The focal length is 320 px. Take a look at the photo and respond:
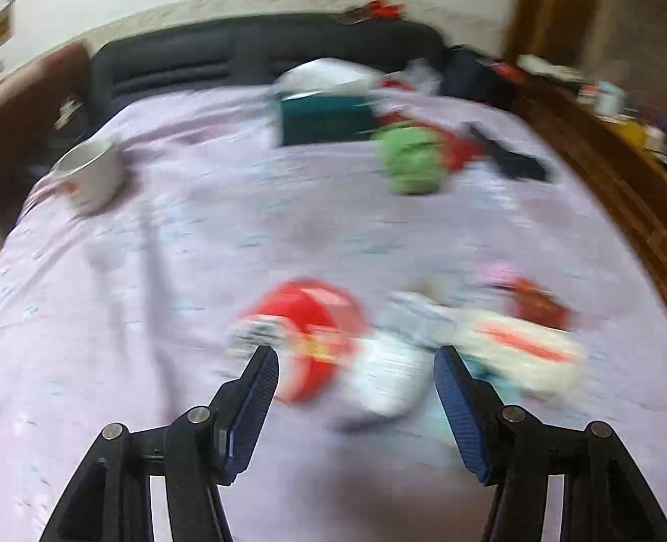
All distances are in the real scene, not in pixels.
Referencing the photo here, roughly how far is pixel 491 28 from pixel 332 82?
1535 millimetres

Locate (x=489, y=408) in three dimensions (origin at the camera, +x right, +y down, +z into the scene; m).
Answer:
(0.042, 0.038, 0.073)

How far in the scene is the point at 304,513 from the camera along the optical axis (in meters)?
0.139

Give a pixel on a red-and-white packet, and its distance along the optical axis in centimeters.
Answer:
(308, 329), 19.0 centimeters

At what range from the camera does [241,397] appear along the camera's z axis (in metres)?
0.082

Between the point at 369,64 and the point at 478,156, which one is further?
the point at 369,64

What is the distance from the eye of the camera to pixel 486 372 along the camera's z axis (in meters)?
0.179

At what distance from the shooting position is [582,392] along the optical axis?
0.615 feet

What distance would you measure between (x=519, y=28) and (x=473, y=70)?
0.414m

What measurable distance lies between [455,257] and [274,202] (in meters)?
0.183

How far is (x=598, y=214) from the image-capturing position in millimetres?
355

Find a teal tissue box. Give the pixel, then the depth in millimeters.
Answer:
(326, 119), 367 millimeters

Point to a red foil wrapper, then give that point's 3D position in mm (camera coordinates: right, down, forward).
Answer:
(539, 303), at (161, 26, 209)

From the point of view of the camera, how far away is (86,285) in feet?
0.728

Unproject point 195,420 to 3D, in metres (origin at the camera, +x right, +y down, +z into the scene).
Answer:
(-0.037, 0.039, 0.071)

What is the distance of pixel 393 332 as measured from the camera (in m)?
0.184

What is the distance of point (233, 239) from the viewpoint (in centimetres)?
27.2

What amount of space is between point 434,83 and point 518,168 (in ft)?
3.056

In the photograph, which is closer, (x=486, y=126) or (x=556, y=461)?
(x=556, y=461)

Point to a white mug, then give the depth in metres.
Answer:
(93,175), 0.259 metres

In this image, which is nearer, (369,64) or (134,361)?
(134,361)
